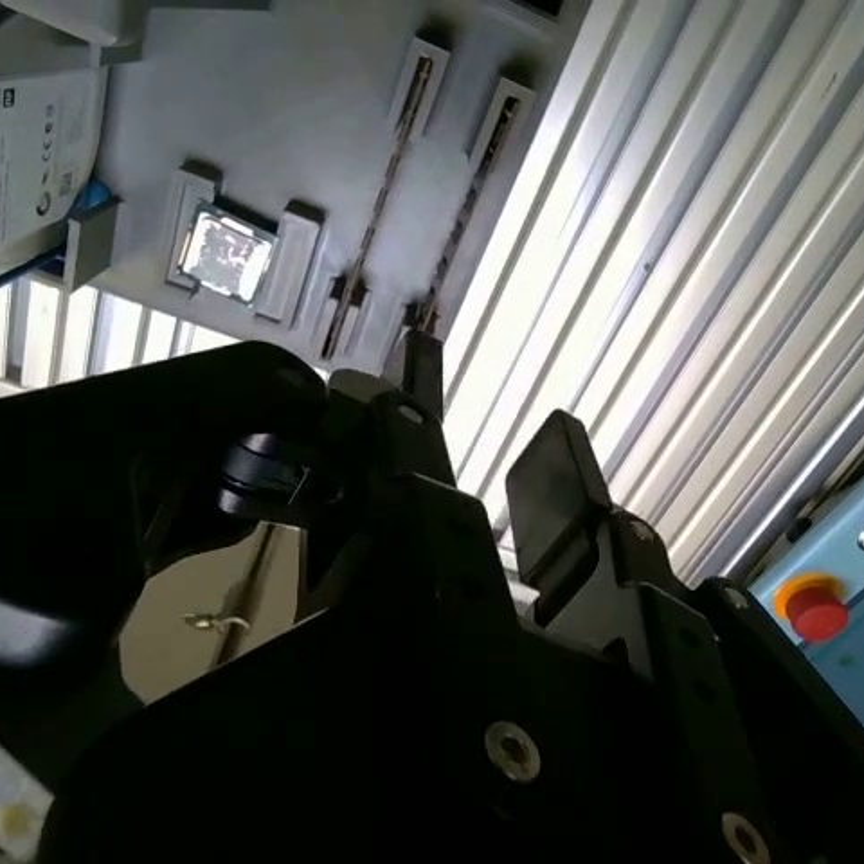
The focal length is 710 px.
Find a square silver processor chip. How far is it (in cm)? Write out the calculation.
Location: (225, 260)
Edge pixels: (187, 238), (265, 270)
Size in the image = sqrt((265 - 187)^2 + (270 - 238)^2) = 84 px
Real size ≈ 3.6 cm
Depth = focal length * real size / size in the image = 710 * 3.6 / 84 = 30.4 cm
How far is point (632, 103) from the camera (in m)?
0.30
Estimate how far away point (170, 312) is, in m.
0.34
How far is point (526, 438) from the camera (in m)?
0.39
